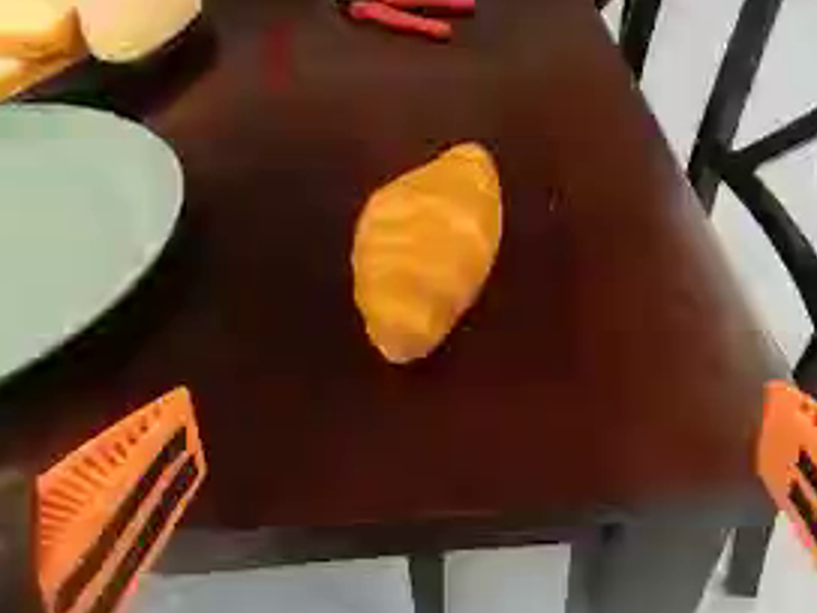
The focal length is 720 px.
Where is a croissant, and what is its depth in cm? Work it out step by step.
Location: (434, 220)
Endpoints: (352, 253), (494, 253)
Apparent span = 494 - 352 = 142 px
True span ≈ 6.3 cm
Depth = focal length · true span / apparent span = 720 · 6.3 / 142 = 31.9 cm
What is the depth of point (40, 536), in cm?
12.2
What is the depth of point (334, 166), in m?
0.421
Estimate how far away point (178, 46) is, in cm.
53.8
